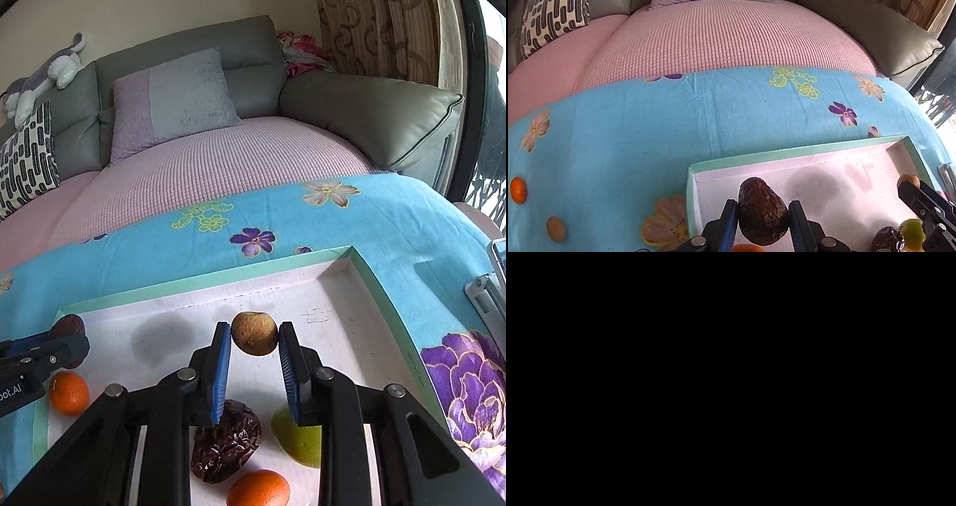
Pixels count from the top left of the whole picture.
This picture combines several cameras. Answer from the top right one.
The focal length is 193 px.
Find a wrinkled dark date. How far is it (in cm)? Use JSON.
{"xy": [763, 211], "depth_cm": 10.5}
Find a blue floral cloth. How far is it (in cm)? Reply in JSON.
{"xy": [632, 128], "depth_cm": 17.8}
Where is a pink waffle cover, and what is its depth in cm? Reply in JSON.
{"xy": [726, 34], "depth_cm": 31.2}
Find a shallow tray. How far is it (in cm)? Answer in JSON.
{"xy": [789, 153], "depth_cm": 16.9}
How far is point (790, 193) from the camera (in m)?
0.175
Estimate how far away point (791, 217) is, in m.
0.107
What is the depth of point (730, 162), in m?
0.152
